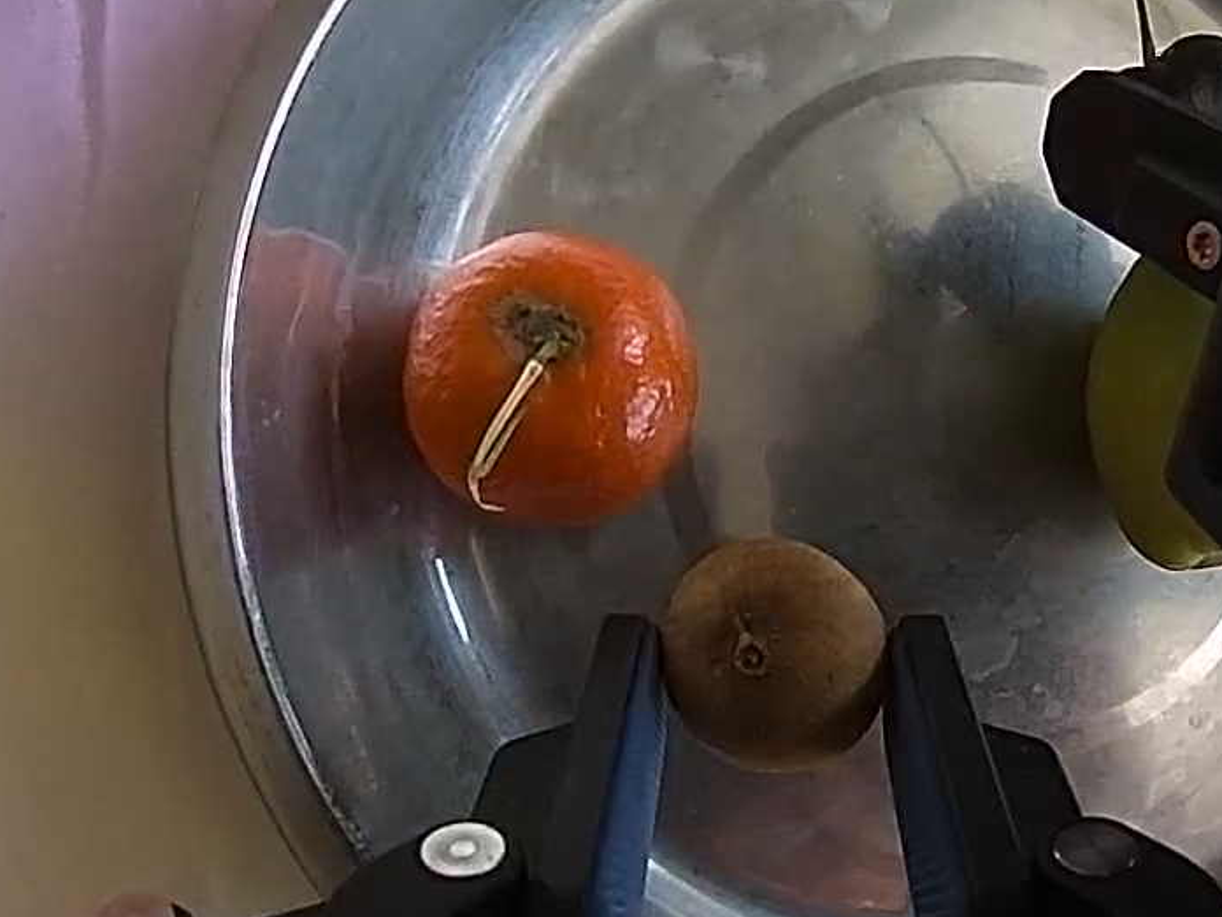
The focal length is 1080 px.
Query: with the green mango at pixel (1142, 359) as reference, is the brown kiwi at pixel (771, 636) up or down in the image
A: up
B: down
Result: B
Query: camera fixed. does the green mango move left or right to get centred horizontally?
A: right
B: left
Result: B
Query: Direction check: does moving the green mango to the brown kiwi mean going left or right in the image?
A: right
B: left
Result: B
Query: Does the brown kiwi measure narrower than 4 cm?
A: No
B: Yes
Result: B
